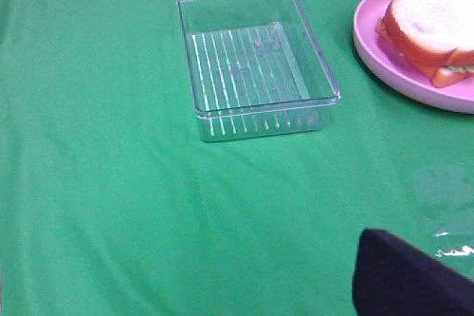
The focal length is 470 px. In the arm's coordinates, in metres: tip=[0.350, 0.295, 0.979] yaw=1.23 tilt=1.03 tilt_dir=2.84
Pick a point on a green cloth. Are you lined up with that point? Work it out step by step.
Green cloth: at (170, 259)
Going straight down, the gripper lands: below the picture
Error right in the picture ≈ -0.015 m
Error up in the picture ≈ 0.112 m
Picture right, in the arm's axes = (cos(yaw), sin(yaw)) = (cos(1.23), sin(1.23)) = (0.334, 0.942)
Picture up, in the arm's axes = (-sin(yaw), cos(yaw)) = (-0.942, 0.334)
Move = error right × picture right + error up × picture up = -0.015 × (0.334, 0.942) + 0.112 × (-0.942, 0.334) = (-0.111, 0.023) m
New position = tip + move = (0.350, 0.295) + (-0.111, 0.023) = (0.239, 0.318) m
Distance to move = √((-0.111)² + 0.023²) = 0.113 m
Lined up (within 0.02 m)? 0.113 ≥ 0.02, so no
